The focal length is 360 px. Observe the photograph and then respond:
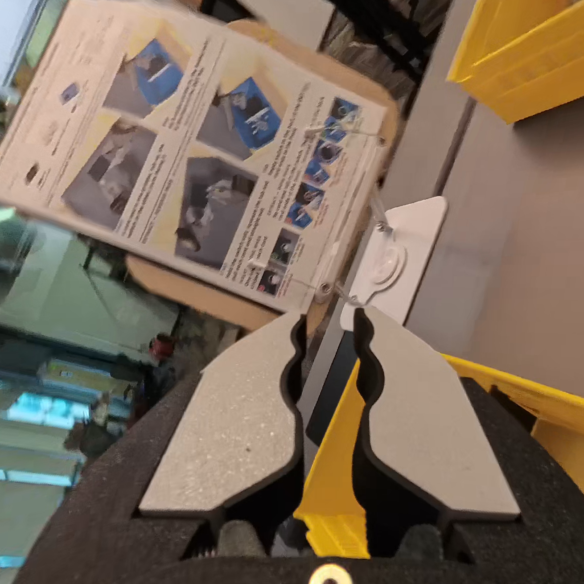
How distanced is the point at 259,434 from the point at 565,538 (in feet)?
0.192

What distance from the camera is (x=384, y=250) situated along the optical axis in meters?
0.585

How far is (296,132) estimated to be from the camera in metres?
0.459

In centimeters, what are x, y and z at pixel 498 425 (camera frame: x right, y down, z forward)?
(4.7, 3.0, 7.2)

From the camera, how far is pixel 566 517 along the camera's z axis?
2.06 inches

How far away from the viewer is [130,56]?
1.587ft

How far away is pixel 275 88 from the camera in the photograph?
462mm

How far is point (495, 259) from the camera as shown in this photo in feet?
1.290

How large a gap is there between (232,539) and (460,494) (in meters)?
0.041

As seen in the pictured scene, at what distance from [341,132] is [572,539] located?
47.0cm

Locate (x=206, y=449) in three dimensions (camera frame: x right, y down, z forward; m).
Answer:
(-0.017, 0.033, 0.073)

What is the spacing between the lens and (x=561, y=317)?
0.298 m

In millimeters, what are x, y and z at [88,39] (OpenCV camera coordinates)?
(-237, -297, 514)

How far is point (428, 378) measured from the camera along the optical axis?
0.087 m

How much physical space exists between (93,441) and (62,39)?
4289 millimetres

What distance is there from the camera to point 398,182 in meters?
0.659
